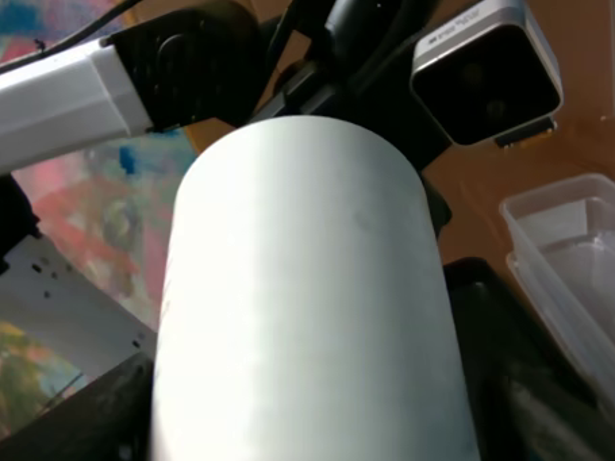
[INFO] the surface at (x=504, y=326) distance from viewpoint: 537 mm
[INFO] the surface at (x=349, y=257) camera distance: 86 mm
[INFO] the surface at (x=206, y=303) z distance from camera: 84 mm
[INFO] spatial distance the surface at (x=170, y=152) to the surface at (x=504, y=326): 707 mm
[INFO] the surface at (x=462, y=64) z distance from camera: 155 mm
